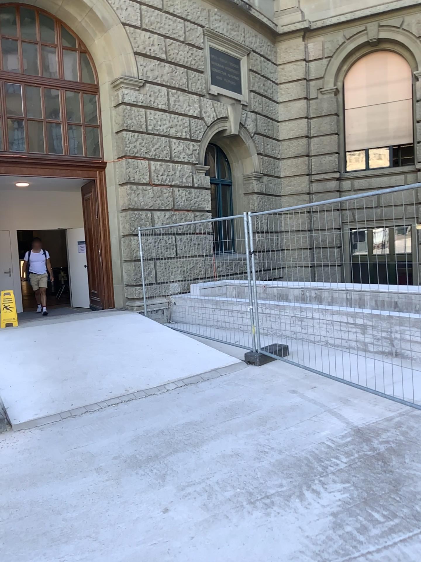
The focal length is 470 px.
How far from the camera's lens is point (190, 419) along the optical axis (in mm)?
4367

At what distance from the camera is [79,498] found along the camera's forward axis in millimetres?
3146

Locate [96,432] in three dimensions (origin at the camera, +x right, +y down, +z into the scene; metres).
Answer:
(-1.03, 1.43, 4.23)

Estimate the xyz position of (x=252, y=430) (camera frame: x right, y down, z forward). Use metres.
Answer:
(0.37, 1.34, 4.03)

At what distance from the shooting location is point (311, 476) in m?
3.18

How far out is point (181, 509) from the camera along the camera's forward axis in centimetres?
292

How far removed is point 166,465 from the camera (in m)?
3.51

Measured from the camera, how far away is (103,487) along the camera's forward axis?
3.27 meters

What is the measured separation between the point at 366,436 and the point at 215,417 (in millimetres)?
1370

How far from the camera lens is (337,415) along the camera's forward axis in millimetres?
4223

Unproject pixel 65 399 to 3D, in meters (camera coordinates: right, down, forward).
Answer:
(-1.49, 1.29, 4.85)

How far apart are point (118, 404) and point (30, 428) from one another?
89 cm

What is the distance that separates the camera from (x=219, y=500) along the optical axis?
2977 millimetres

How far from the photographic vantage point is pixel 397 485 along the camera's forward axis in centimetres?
299
